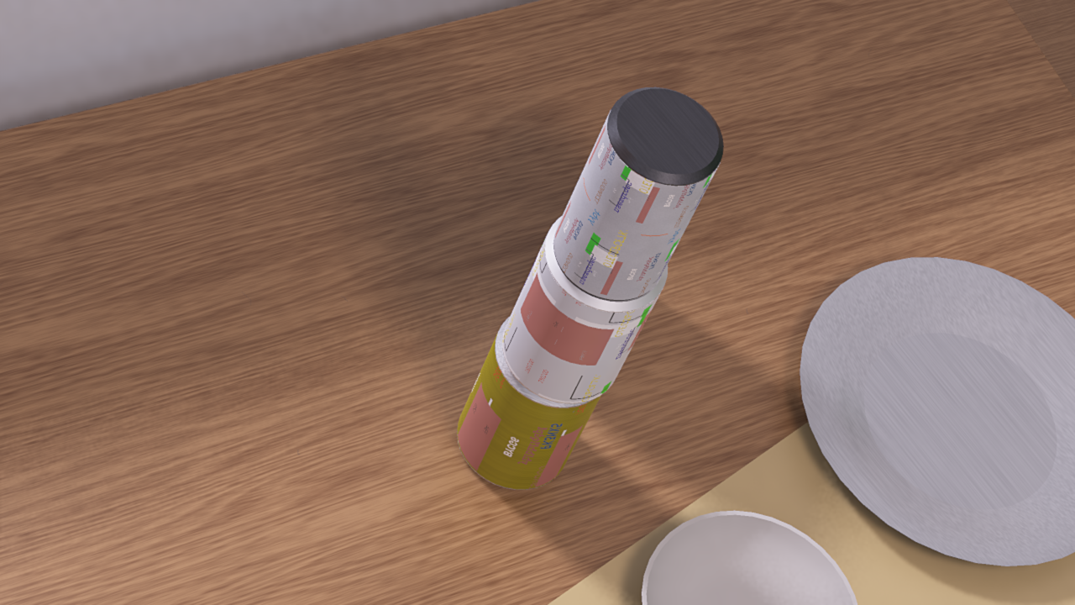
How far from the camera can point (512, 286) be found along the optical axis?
1835 millimetres

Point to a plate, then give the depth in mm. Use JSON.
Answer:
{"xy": [949, 407], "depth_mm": 1865}

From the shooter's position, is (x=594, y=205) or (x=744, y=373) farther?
(x=744, y=373)

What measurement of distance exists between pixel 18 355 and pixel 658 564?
16.48 inches

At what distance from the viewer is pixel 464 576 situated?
1702mm

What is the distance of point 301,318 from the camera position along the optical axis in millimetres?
1777

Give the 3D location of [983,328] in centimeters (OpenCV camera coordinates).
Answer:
(30.9, 1.8, 190.7)

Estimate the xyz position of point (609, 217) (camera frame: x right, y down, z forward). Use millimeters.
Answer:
(39, -47, 1511)

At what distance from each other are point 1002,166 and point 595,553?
48.2cm

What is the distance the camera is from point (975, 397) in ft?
6.152

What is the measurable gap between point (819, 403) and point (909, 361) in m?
0.092

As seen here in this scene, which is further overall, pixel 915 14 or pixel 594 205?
pixel 915 14

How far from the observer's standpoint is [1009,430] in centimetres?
186.7

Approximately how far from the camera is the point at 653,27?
6.551ft

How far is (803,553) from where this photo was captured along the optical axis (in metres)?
1.747

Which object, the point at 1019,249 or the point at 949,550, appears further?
the point at 1019,249

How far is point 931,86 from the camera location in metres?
2.035

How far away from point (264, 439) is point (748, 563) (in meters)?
0.317
